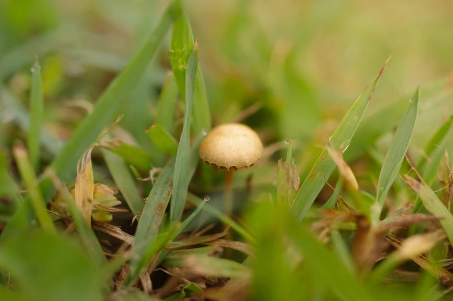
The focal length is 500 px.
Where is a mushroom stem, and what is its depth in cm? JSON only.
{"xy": [229, 192], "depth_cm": 12.7}
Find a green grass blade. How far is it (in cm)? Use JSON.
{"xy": [184, 144], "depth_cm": 11.6}
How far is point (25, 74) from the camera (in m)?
0.166
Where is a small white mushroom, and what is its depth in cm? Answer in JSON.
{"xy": [230, 153], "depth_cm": 11.2}
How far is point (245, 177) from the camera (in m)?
0.137
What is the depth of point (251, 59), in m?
0.173
